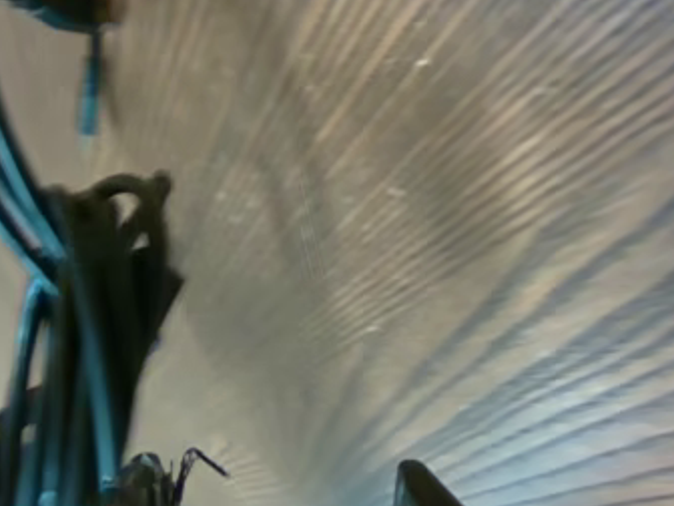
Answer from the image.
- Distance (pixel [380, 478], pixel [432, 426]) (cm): 7.8
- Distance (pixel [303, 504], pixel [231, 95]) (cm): 30.7
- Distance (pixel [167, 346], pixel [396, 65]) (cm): 33.8
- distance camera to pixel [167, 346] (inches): 17.7
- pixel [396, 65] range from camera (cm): 15.8
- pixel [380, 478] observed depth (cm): 31.0
